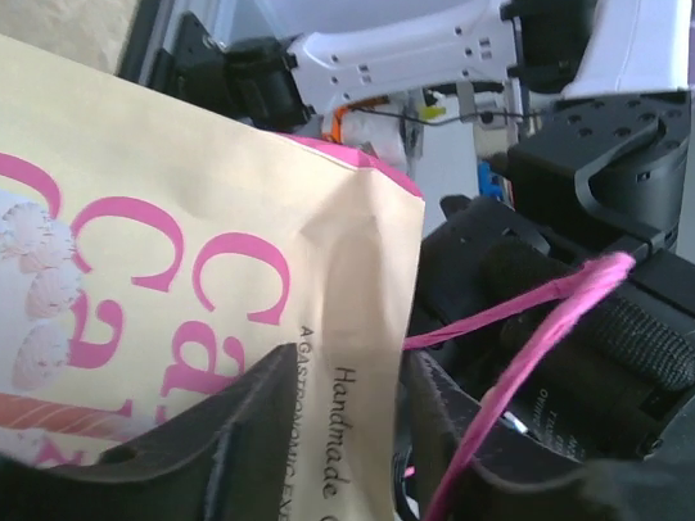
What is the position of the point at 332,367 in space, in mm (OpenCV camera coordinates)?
(-4, 31, 146)

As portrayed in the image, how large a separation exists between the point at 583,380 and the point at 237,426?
3.61 inches

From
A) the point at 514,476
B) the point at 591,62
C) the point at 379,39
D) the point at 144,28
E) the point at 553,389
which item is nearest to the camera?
the point at 514,476

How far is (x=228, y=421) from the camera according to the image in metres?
0.087

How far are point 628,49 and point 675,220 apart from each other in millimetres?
116

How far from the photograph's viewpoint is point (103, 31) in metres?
0.457

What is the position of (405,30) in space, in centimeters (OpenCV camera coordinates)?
(5.0, -19.8, 43.1)

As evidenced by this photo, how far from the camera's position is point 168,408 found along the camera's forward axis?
0.124 meters

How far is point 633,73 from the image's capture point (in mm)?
232

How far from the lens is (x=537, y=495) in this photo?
0.131 ft

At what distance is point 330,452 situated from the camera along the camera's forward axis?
0.450 feet

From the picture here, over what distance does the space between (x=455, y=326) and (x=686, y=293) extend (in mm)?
69

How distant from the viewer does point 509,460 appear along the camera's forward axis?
0.067 metres

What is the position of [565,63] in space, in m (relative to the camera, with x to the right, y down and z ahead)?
(0.173, -0.156, 0.389)

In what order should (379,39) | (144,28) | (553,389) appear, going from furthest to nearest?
(144,28) → (379,39) → (553,389)

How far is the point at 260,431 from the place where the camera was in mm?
95

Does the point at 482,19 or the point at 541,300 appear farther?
the point at 482,19

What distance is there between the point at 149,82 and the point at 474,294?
0.452 meters

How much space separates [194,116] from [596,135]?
144 mm

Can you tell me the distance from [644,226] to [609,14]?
21.5cm

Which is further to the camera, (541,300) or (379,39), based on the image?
(379,39)

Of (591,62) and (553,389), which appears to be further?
(591,62)

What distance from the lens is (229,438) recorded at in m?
0.079
